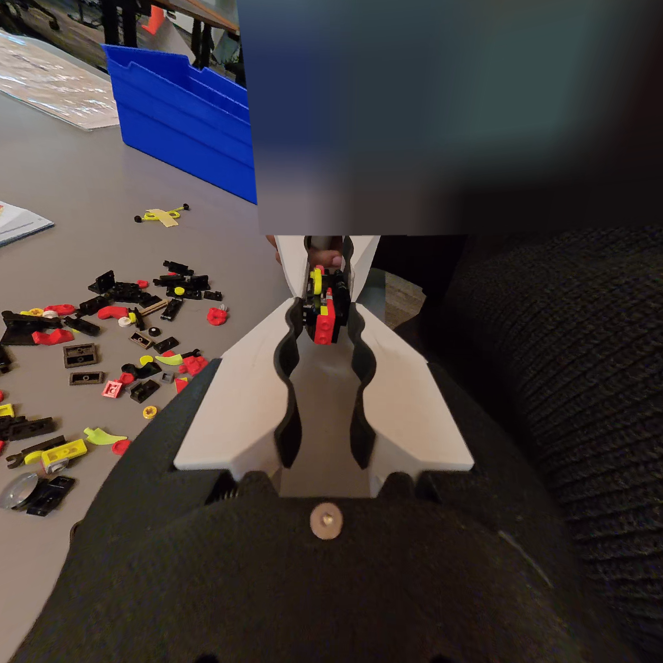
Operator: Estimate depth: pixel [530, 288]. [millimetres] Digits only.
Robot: 149
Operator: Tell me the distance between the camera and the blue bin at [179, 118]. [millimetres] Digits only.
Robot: 367
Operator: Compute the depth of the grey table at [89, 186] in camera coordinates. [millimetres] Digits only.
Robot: 308
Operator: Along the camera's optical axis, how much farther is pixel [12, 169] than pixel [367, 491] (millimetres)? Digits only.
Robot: 69
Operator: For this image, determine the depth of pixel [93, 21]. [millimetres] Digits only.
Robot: 3254
